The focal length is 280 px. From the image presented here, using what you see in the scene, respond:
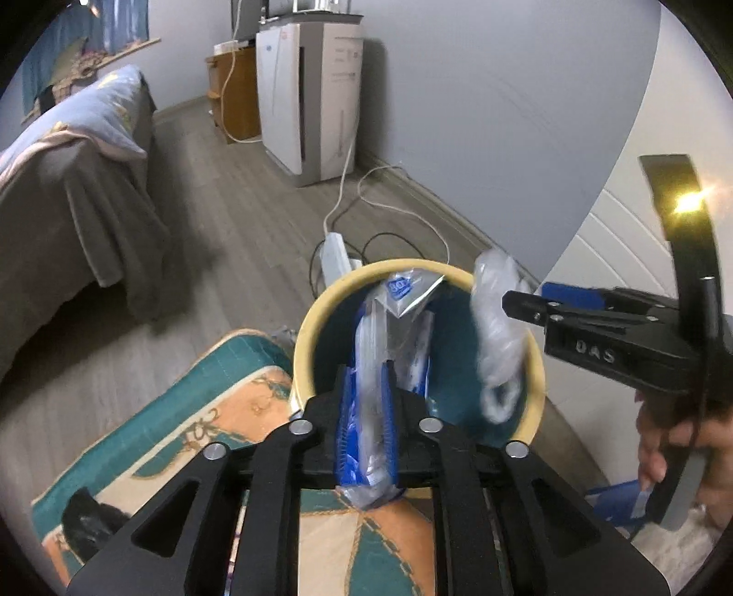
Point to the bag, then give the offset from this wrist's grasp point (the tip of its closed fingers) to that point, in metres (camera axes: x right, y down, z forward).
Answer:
(496, 330), offset (0.098, -0.014, 0.066)

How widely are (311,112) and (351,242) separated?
1.407 feet

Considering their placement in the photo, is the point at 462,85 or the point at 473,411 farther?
the point at 462,85

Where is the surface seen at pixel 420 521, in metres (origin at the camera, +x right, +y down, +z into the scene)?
(0.048, 0.193, 0.192)

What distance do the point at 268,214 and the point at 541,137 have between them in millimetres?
749

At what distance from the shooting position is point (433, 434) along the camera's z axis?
0.07m

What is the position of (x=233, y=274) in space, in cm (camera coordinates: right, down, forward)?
(-32.8, -6.9, 63.6)

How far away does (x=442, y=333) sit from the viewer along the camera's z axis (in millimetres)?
399

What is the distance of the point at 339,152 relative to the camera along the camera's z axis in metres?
0.86

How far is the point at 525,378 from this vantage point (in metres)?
0.27

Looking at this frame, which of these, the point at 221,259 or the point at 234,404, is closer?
the point at 234,404

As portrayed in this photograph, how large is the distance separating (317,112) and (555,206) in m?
0.70

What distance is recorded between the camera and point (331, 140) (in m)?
0.81

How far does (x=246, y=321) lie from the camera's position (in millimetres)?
564

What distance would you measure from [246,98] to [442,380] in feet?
4.60

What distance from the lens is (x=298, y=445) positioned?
69 mm

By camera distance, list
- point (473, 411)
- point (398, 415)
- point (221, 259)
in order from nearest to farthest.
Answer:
1. point (398, 415)
2. point (473, 411)
3. point (221, 259)

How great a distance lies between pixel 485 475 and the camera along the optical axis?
2.41 inches
